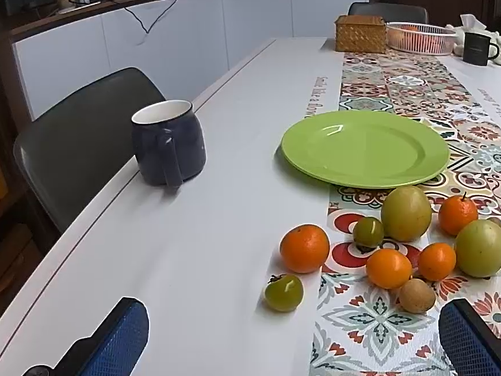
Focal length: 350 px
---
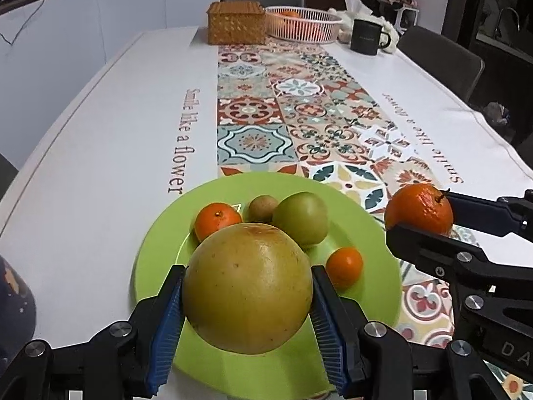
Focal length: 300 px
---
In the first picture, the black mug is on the left.
